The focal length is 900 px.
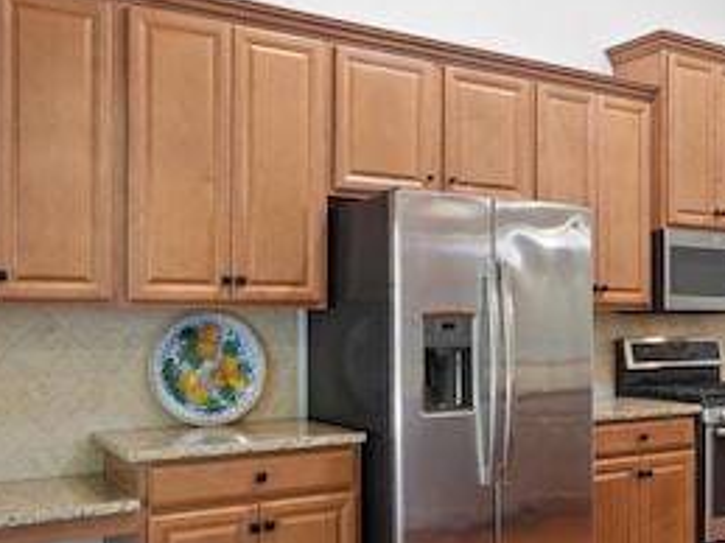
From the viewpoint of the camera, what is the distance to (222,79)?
3353 mm

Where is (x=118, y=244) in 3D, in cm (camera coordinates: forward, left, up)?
(318, 78, 8)

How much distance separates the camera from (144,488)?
2.91 metres

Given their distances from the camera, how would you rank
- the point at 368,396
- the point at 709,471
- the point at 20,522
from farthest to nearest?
the point at 709,471, the point at 368,396, the point at 20,522

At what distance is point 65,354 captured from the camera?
340cm

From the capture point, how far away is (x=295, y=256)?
3434mm

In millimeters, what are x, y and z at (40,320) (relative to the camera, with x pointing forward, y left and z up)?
(3379, 1096, -183)

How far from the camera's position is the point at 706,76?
445 centimetres

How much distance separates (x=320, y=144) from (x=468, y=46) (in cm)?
98

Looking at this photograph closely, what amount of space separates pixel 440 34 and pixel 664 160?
4.09 feet

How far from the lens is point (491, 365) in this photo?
10.6 ft

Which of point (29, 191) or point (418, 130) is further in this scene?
point (418, 130)

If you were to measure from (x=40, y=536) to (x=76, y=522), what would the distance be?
101 mm

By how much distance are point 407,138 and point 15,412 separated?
68.9 inches

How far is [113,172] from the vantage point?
3189 millimetres

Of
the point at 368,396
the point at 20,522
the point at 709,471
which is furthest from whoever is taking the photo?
the point at 709,471

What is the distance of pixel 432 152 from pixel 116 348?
56.6 inches

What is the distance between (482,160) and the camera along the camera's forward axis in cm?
389

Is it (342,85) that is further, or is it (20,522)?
(342,85)

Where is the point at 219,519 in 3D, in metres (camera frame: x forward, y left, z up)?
(2.98, 0.45, -0.81)

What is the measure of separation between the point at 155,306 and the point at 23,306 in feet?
1.48

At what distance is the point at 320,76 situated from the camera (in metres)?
3.53
